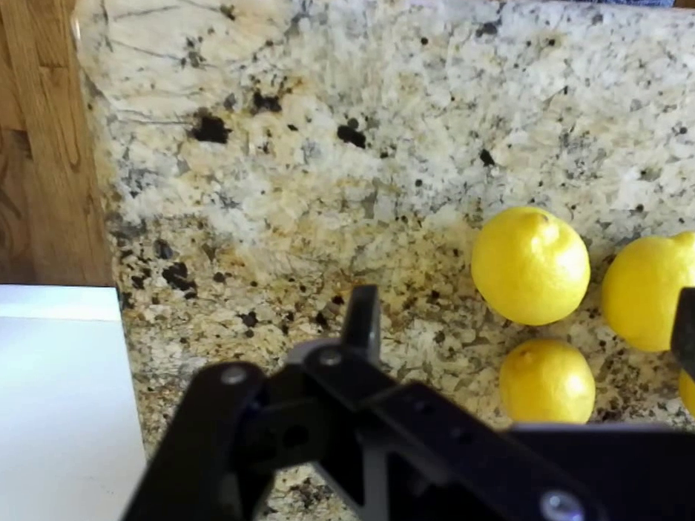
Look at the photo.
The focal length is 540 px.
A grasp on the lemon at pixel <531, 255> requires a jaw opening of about 6.4 centimeters.
